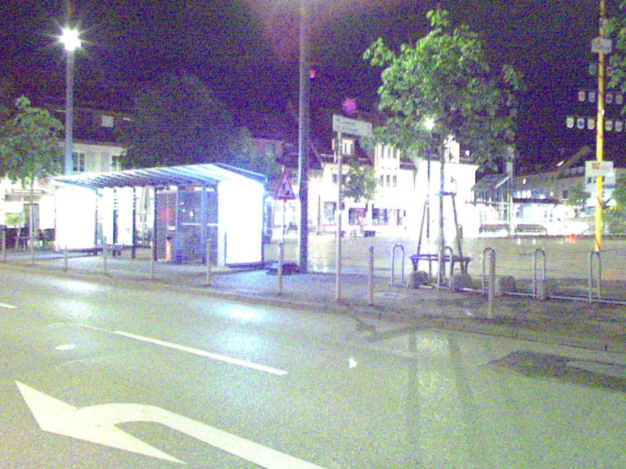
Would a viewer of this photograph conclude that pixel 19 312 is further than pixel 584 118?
No

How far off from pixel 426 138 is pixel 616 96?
1528cm

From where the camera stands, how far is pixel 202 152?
32.6 m

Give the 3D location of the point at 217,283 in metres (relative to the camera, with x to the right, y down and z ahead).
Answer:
(-2.03, 0.99, 12.62)

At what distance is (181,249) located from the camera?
17102 mm

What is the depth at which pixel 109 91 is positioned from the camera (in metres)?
44.8

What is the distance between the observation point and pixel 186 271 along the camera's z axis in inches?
599

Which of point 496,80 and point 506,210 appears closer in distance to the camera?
point 496,80

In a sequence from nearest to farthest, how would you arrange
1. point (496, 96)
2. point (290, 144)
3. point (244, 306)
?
point (244, 306) → point (496, 96) → point (290, 144)

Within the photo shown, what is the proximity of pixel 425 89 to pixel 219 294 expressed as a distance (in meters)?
5.52

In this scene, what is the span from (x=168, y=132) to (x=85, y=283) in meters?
19.7

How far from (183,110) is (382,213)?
106 feet

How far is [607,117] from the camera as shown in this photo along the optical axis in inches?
912

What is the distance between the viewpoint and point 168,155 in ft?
105

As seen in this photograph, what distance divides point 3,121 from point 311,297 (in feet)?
73.1

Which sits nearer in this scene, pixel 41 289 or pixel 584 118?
pixel 41 289

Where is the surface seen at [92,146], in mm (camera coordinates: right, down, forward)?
(-15161, -5868, 40416)

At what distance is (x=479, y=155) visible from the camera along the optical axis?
12.6 m

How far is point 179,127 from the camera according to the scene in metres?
32.0

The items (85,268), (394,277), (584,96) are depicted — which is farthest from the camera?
(584,96)

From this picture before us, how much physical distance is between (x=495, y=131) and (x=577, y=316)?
173 inches

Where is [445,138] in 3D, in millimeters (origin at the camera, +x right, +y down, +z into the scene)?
(2703, -1906, 11963)

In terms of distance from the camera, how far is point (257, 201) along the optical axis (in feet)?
49.4
